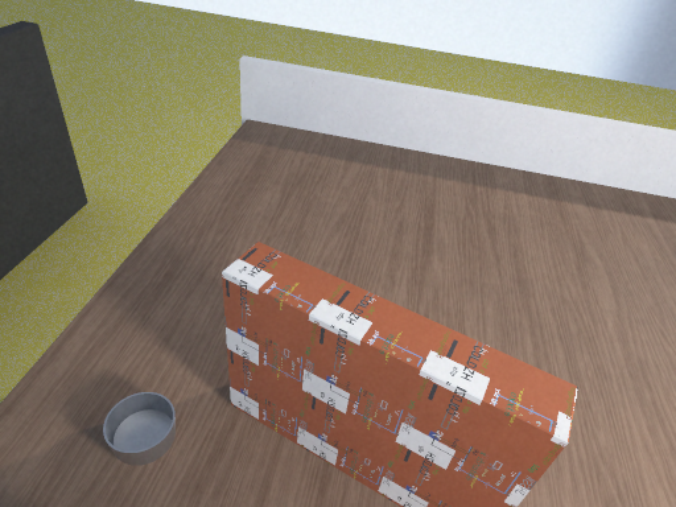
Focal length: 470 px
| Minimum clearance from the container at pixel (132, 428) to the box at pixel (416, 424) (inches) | 1.9 |
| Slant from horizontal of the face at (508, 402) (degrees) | 0 |
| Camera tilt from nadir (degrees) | 51 |
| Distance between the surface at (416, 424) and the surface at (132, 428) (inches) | 10.0 |
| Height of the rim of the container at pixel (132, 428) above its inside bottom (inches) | 0.9 |
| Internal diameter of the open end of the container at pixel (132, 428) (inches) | 2.1 |
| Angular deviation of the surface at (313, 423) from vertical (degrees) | 0 |
